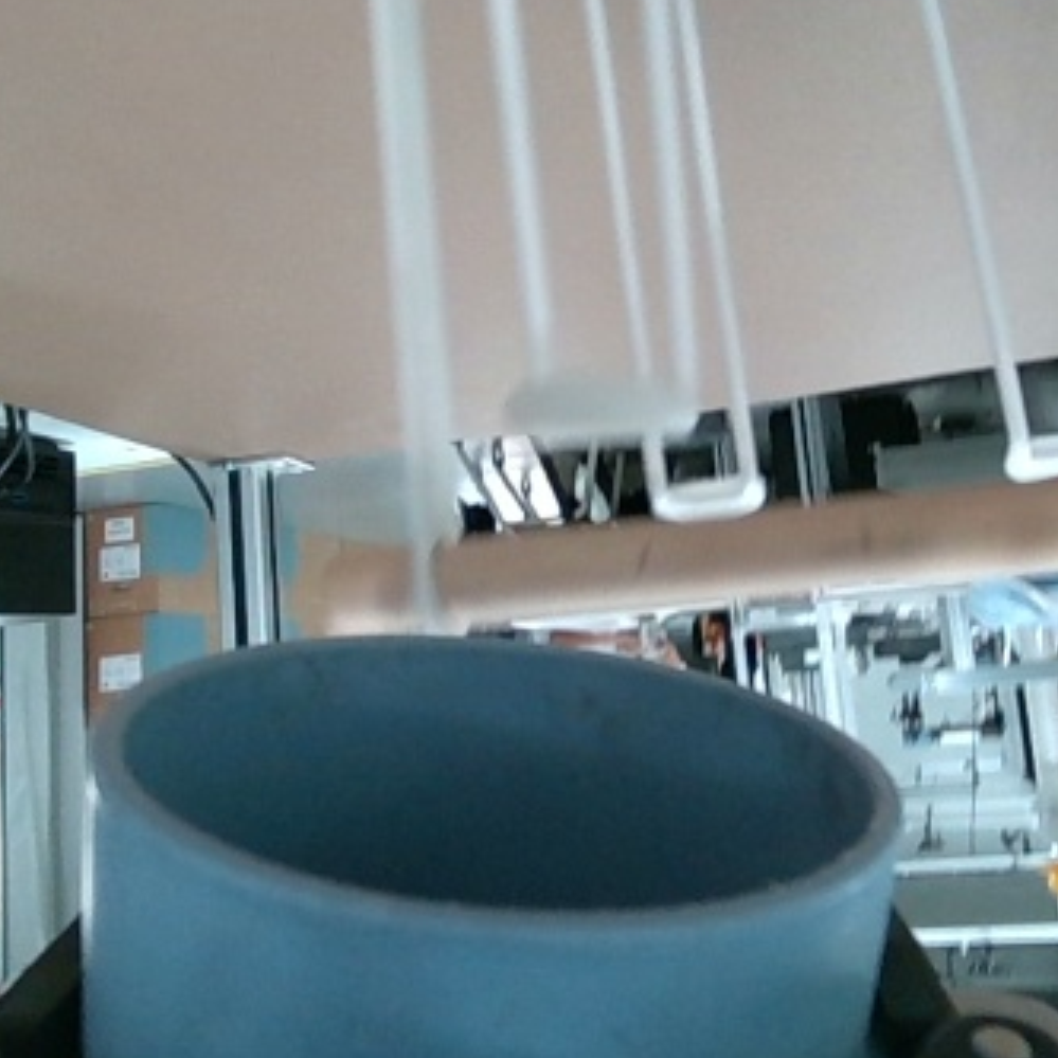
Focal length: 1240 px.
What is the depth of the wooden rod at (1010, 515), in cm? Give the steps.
Physical span ≈ 1.3 cm
Endpoints: (1007, 484), (1017, 572)
Apparent span = √((1017 − 1007)² + (572 − 484)²) = 89 px
Distance = focal length × physical span / apparent span = 1240 × 1.3 / 89 = 18.1 cm
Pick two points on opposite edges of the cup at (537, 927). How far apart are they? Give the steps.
Physical span ≈ 6.5 cm
Endpoints: (84, 927), (884, 927)
Apparent span = 884 − 84 = 800 px
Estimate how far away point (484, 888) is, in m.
0.147
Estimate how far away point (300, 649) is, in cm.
13.7
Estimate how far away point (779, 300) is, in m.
0.647
